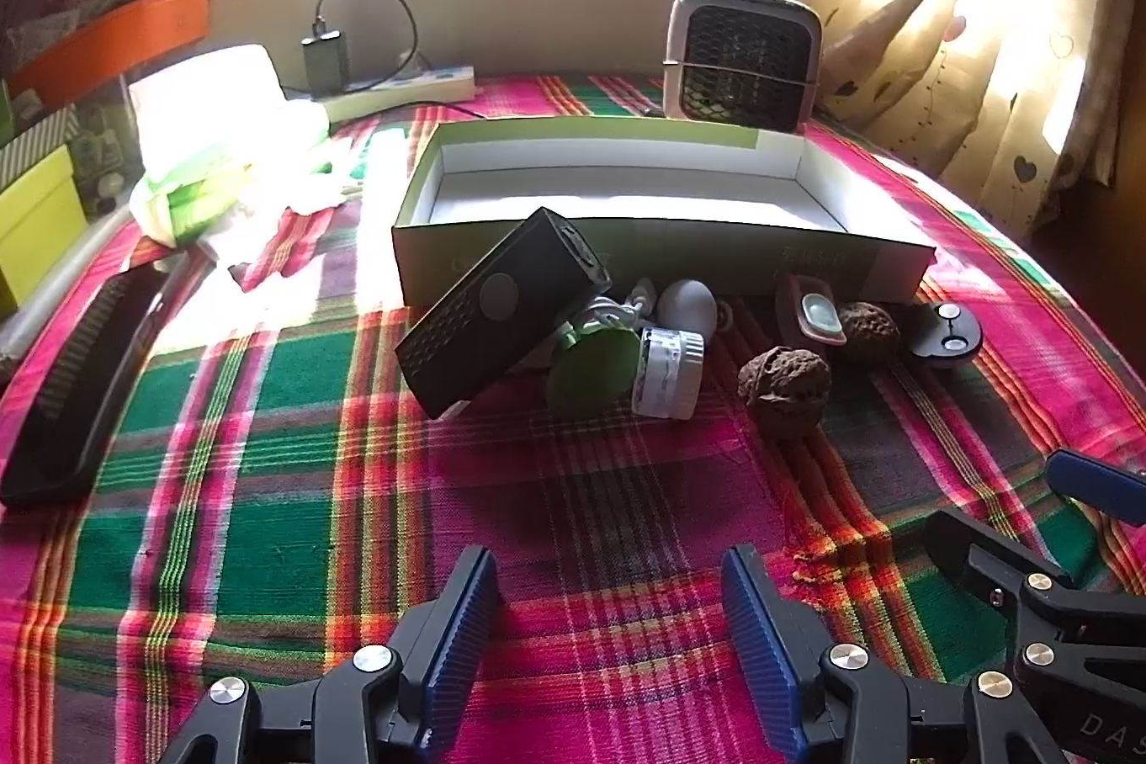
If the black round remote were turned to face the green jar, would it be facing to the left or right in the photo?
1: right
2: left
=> 2
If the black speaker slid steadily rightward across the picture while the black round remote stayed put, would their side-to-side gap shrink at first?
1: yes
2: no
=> 1
